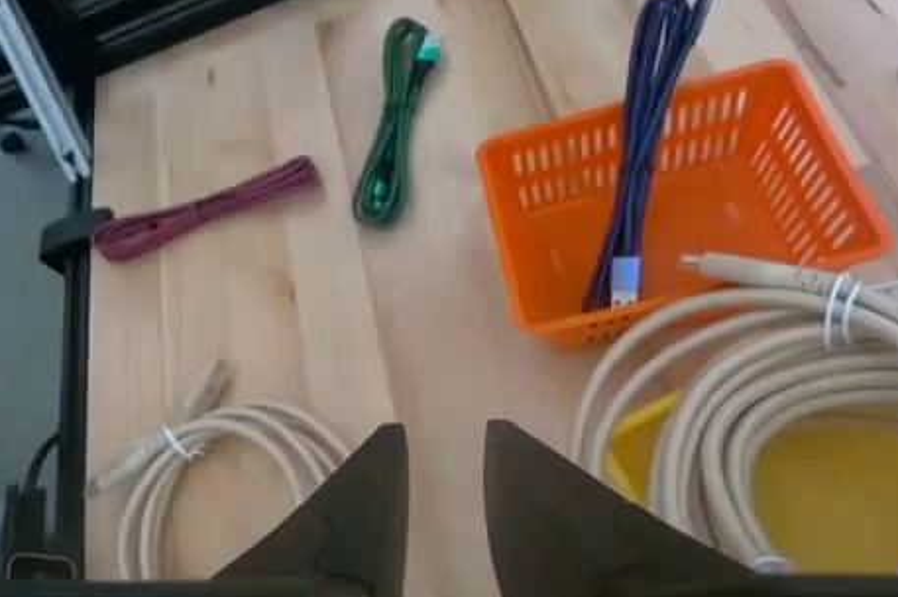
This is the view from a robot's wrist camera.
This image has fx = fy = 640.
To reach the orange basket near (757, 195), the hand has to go right.
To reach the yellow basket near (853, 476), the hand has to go right.
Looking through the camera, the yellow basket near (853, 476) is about 0.270 m away.
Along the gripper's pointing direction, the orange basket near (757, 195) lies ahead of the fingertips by 0.242 m.
